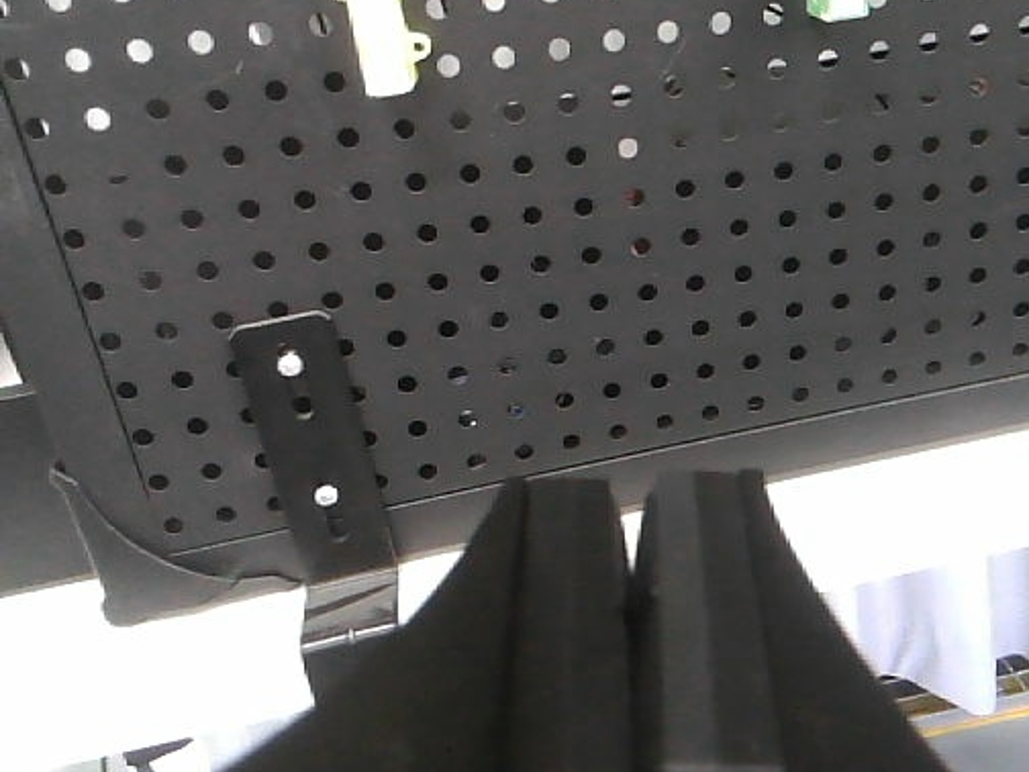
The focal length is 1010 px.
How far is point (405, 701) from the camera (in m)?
0.072
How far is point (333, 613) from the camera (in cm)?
31.6
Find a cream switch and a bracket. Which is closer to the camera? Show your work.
Cream switch: pixel (380, 19), depth ≈ 26.4 cm
Bracket: pixel (311, 436), depth ≈ 31.3 cm
Comparison: 26.4 < 31.3
Closer to the camera: cream switch
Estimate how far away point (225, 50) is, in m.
0.275
